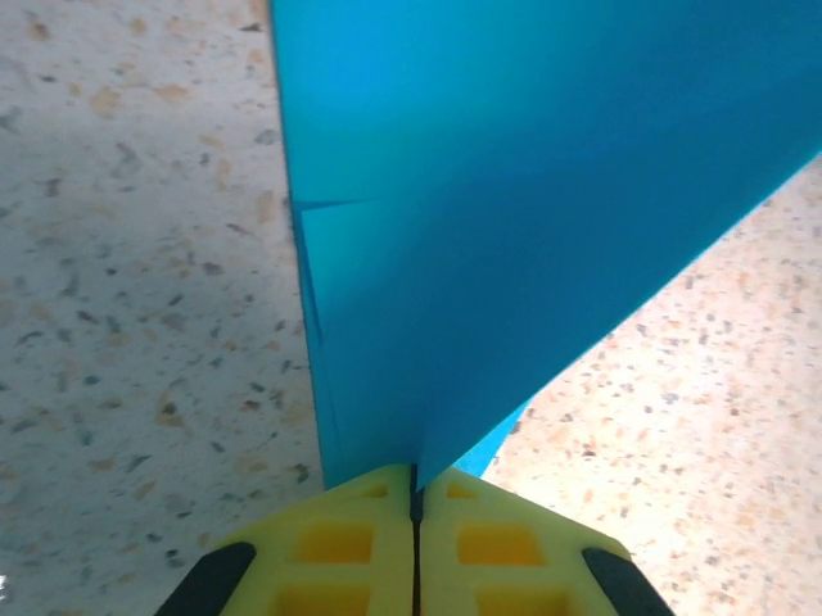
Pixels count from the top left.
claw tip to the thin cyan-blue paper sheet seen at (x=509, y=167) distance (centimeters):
6.6
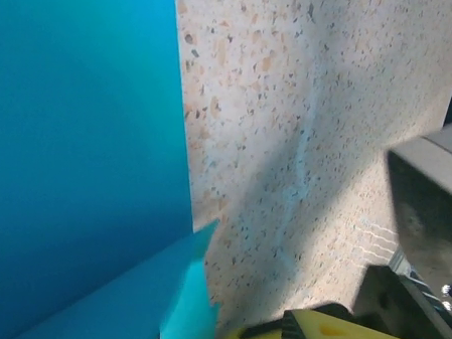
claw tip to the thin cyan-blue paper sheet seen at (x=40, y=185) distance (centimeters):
5.3
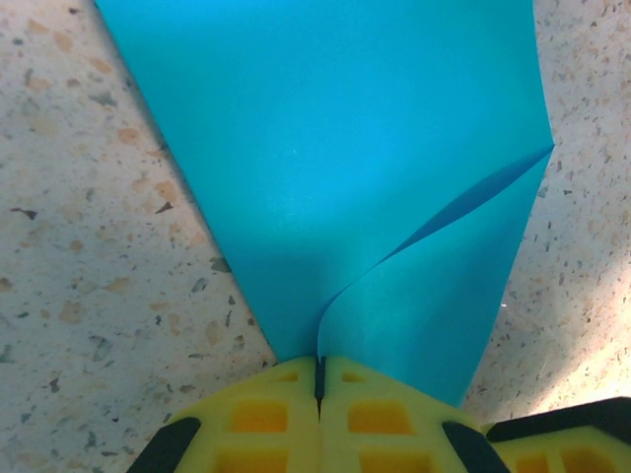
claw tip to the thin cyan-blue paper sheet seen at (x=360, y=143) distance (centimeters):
5.6
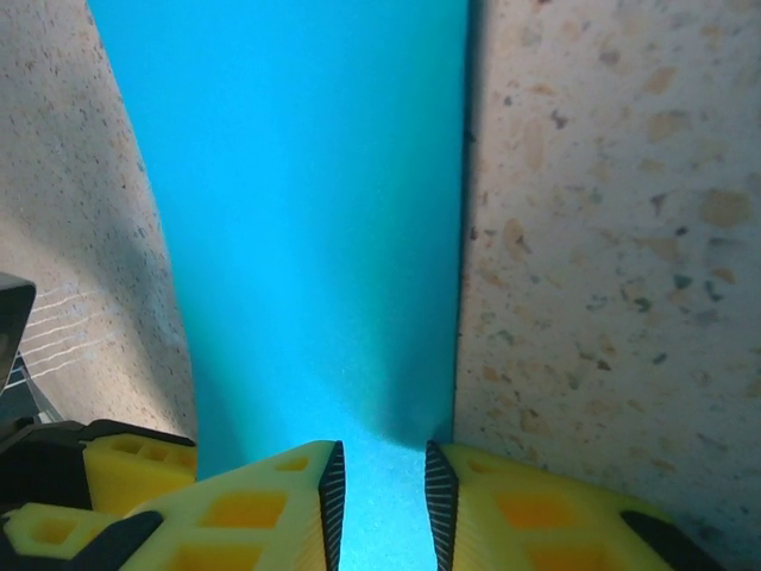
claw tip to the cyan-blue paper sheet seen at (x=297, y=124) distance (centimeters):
6.8
